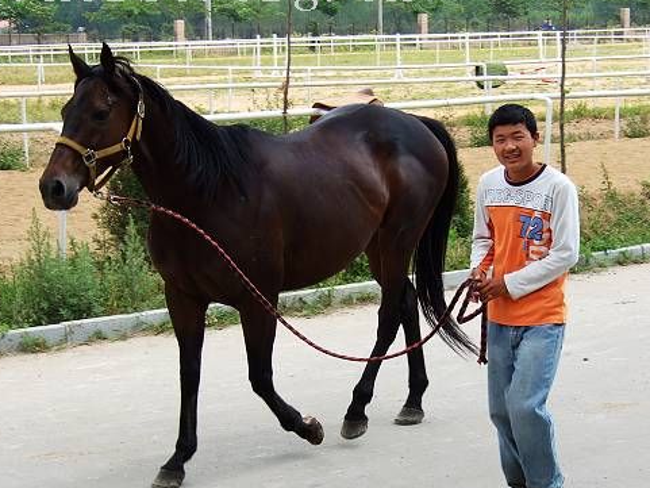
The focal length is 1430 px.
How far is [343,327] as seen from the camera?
10013mm

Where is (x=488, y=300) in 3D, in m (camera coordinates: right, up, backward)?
(0.65, -0.23, -5.73)

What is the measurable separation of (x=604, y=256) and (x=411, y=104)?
215cm

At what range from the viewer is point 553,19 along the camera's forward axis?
70372mm

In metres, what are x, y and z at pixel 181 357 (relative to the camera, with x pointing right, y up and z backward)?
(-0.68, -0.54, -6.82)

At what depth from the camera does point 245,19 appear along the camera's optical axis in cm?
7193

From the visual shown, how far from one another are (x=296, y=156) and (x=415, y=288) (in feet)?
4.30

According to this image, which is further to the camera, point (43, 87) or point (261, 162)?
point (43, 87)

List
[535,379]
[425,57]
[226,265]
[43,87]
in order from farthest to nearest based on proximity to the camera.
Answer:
1. [425,57]
2. [43,87]
3. [226,265]
4. [535,379]

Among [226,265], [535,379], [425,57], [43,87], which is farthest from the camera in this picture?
[425,57]

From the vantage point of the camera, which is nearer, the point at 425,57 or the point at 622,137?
the point at 622,137

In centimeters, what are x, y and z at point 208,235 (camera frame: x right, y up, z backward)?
(-53, 4, -656)

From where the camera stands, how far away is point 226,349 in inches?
369

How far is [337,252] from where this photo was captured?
7.31 metres

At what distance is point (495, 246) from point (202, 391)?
3.00 meters

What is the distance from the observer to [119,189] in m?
10.5

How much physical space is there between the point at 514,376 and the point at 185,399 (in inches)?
70.4

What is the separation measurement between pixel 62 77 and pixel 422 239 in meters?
30.1

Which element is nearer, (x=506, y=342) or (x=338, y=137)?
(x=506, y=342)

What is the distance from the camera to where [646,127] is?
73.9 ft

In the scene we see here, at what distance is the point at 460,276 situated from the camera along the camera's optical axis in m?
11.5

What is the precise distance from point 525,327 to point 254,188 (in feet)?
5.63

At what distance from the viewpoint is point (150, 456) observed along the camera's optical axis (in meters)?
7.03
